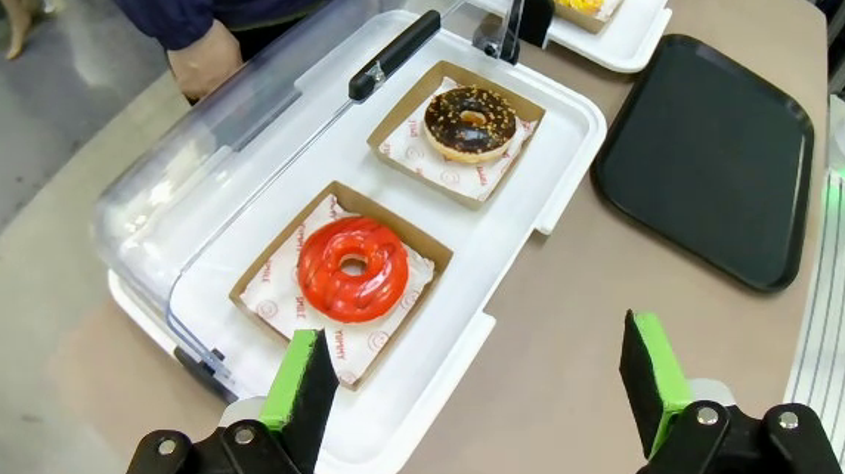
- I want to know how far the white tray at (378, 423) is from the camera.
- 38.1 centimeters
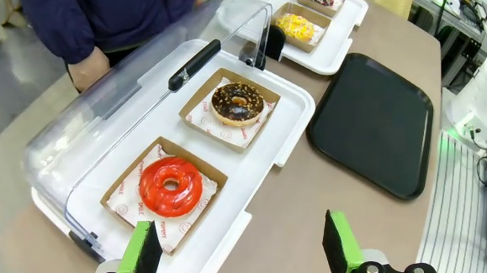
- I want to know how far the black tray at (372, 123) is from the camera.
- 58.1 centimeters
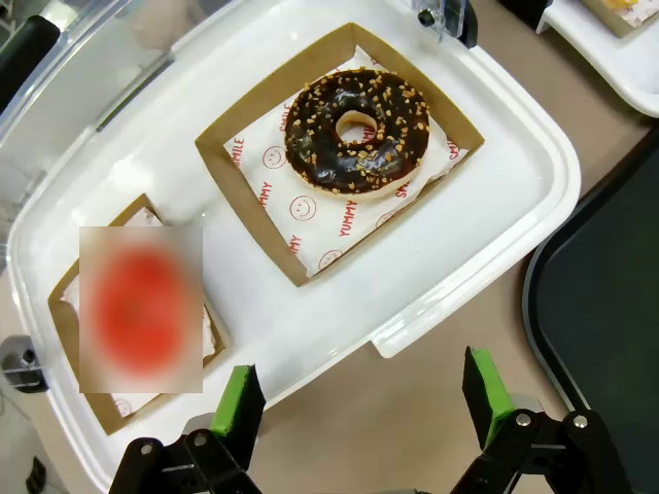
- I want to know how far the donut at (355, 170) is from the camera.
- 21.0 centimeters
